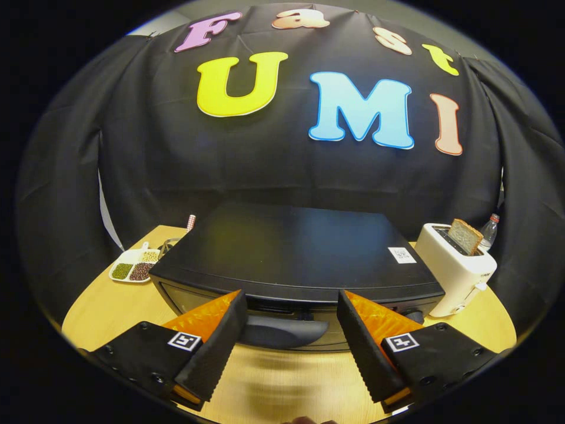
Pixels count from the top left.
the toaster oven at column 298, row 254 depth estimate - 206 mm
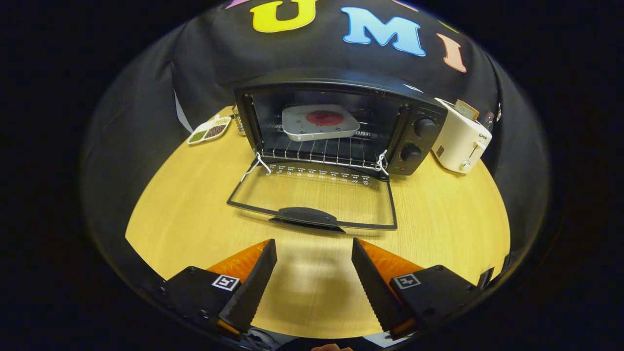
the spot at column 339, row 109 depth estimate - 338 mm
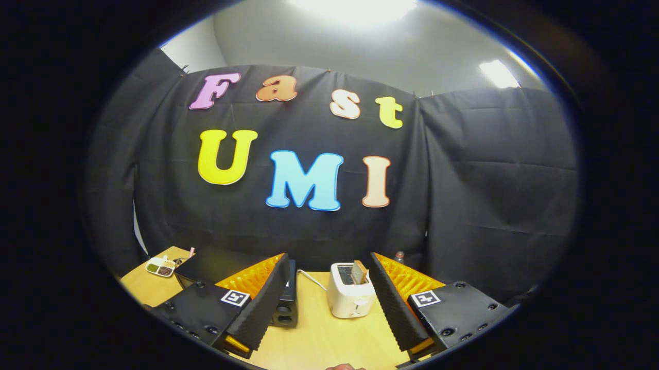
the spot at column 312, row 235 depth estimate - 773 mm
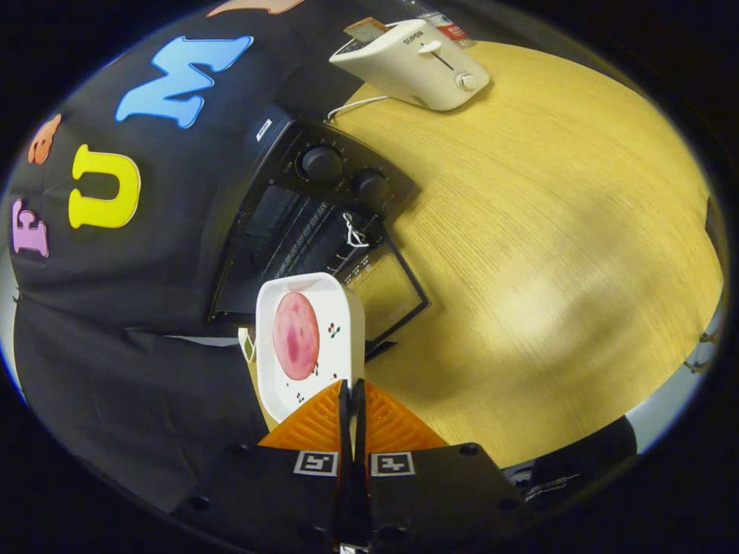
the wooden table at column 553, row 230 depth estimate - 175 mm
